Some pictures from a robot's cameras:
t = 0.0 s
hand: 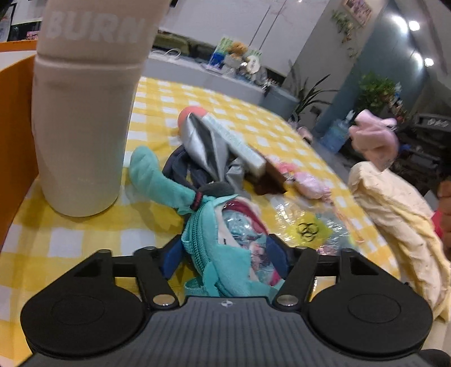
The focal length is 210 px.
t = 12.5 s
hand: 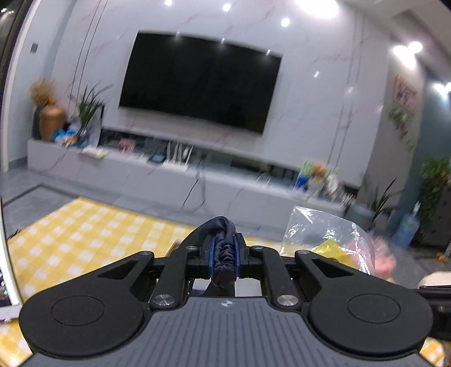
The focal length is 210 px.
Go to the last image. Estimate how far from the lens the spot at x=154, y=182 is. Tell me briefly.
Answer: The camera is 143.3 centimeters from the spot at x=154, y=182.
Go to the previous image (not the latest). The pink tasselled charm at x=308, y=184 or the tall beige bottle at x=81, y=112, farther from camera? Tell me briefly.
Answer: The pink tasselled charm is more distant.
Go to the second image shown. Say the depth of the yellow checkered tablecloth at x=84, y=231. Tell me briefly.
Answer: About 43.3 centimeters.
